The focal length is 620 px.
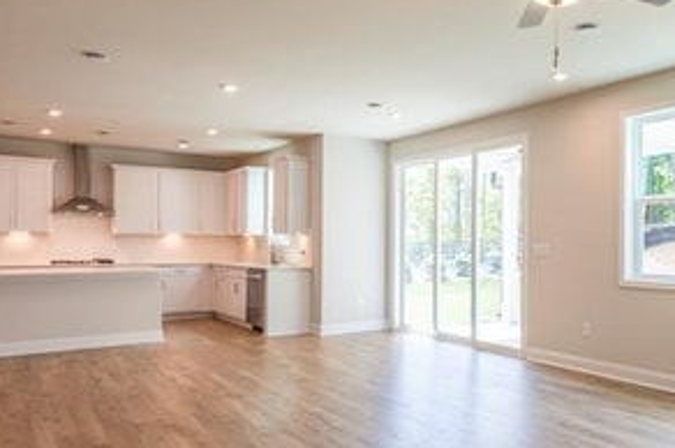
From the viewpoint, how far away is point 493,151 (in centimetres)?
671

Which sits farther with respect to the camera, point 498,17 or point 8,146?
point 8,146

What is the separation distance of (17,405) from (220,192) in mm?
5798

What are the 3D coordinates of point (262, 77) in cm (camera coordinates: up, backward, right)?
(123, -550, -56)

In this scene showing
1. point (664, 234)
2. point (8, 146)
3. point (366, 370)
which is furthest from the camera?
point (8, 146)

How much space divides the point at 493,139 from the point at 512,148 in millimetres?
256

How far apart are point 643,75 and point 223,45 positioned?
3.30 meters

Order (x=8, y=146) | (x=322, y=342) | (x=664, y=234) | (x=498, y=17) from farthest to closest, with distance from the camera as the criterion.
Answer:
(x=8, y=146) → (x=322, y=342) → (x=664, y=234) → (x=498, y=17)

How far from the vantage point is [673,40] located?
12.8 feet

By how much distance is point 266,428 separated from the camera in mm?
4196

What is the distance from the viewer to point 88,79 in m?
5.87

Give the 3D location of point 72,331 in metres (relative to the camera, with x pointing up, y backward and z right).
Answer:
(-1.16, -7.51, -2.72)

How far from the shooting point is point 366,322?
8.41 meters

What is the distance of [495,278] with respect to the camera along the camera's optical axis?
6850 mm

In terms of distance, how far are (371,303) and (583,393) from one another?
412 cm

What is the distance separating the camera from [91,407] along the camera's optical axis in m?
4.99

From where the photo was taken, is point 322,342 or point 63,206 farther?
point 63,206

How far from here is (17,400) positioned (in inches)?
208

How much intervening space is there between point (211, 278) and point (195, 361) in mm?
3735

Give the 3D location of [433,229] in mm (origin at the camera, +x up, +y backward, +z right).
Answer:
(-75, -7831, 1270)

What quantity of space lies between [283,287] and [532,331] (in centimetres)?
340

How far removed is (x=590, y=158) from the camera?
534 cm

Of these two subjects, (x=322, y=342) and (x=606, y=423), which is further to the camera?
(x=322, y=342)
